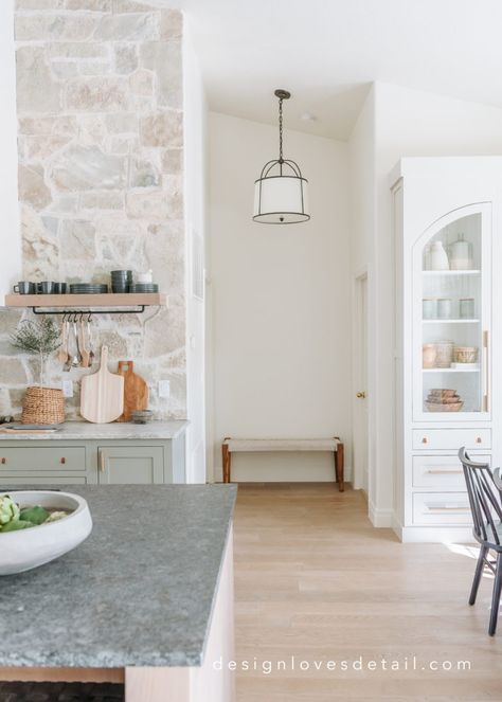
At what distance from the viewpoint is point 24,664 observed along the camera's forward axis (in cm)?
106

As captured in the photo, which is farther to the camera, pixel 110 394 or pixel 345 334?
pixel 345 334

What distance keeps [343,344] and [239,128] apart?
91.2 inches

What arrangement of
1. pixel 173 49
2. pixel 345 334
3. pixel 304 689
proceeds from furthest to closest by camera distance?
1. pixel 345 334
2. pixel 173 49
3. pixel 304 689

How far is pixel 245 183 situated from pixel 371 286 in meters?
1.95

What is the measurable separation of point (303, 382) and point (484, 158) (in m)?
2.74

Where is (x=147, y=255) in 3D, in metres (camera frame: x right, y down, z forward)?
(-0.67, -0.61, 4.14)

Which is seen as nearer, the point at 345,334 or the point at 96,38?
the point at 96,38

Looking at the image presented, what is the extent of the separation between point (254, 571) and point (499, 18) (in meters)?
3.51

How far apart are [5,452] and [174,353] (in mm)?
1171

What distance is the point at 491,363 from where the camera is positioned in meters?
4.39

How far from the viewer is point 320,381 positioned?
20.6 feet

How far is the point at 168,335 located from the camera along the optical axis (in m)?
4.14

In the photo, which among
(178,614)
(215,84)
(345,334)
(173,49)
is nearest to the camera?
(178,614)

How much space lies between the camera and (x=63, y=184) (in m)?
4.12

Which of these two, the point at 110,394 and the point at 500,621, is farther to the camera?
the point at 110,394

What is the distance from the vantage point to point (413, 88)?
4699mm

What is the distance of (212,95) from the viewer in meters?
5.62

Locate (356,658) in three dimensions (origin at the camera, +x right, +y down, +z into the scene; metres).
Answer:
(0.47, 1.36, 2.85)

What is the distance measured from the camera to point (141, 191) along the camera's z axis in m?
4.12

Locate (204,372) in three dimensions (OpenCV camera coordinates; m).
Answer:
(-0.41, 0.19, 5.75)

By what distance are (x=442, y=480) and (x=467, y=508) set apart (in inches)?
10.8

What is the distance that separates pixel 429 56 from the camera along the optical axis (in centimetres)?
417
